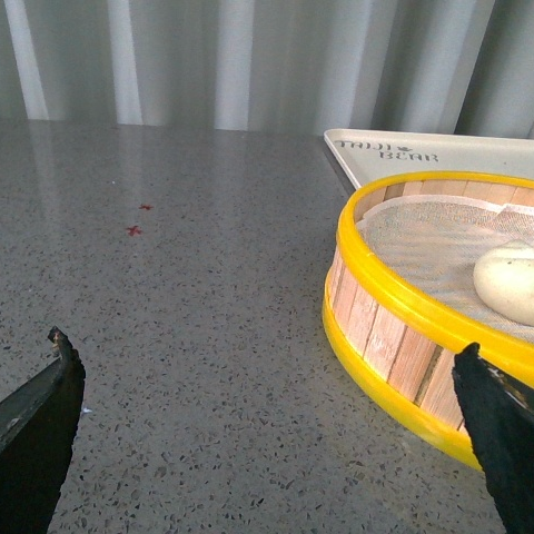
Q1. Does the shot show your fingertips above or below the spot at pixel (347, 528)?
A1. above

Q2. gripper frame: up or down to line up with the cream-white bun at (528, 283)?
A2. down

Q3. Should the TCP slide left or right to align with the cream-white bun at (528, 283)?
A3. right

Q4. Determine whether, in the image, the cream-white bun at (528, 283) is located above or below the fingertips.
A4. above

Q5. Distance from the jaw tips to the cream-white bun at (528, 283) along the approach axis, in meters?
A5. 0.125

